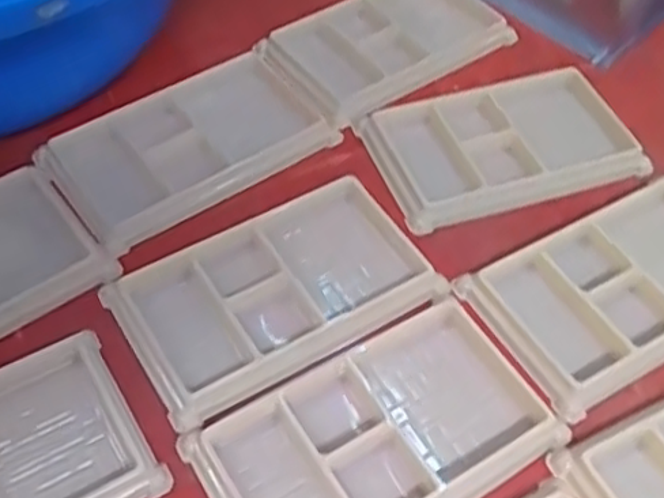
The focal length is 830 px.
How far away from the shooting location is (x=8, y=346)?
35.3cm

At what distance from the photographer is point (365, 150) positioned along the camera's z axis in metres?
0.436

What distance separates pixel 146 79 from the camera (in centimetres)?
43.3

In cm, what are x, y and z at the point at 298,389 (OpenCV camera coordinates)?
(-1.4, 5.9, 34.7)

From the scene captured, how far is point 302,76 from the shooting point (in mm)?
448

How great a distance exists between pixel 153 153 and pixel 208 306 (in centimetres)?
9.0

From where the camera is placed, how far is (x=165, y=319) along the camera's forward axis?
37.0 cm

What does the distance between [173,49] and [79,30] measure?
0.309ft

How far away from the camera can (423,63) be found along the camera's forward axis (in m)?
0.470

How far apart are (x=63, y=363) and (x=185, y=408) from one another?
0.059 metres

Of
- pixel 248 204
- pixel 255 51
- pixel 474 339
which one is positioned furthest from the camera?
pixel 255 51

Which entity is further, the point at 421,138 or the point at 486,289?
the point at 421,138

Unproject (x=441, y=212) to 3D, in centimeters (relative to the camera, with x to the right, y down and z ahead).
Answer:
(5.3, -1.8, 40.4)

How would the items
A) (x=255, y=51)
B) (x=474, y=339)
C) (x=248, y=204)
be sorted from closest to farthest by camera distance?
(x=474, y=339), (x=248, y=204), (x=255, y=51)

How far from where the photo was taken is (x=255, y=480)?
325 millimetres

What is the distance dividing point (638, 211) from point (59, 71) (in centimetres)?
29.2

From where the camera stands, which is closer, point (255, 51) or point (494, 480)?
point (494, 480)

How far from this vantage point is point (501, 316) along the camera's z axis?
394 mm

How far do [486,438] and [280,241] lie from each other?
131mm

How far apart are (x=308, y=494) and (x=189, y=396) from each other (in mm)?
61

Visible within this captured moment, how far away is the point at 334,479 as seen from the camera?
325mm

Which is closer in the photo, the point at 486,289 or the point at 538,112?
the point at 486,289

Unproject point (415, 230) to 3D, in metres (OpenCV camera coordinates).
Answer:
(0.041, -0.009, 0.406)
